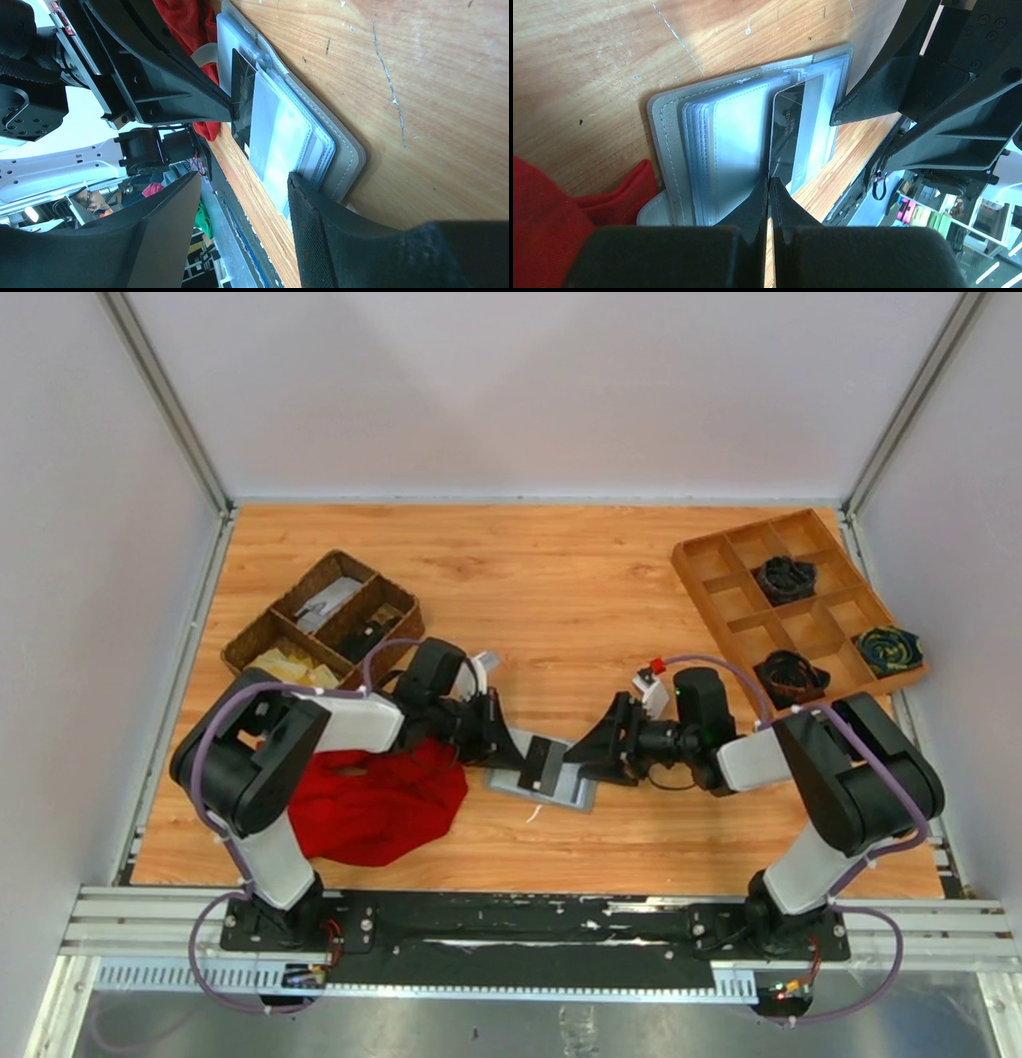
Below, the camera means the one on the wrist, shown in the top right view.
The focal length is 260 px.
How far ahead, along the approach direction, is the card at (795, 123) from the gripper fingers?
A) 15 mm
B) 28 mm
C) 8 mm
B
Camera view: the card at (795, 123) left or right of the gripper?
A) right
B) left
A
